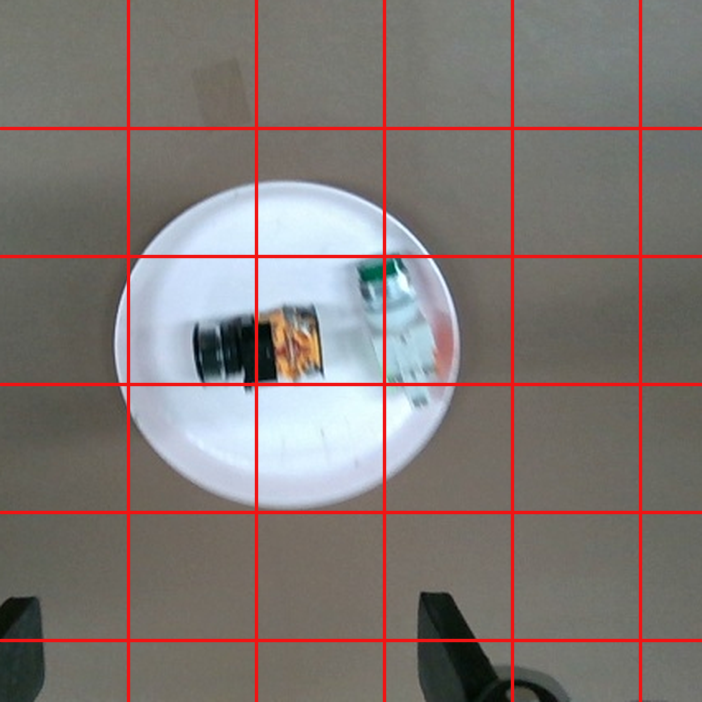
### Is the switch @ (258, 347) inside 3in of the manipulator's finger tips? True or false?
false

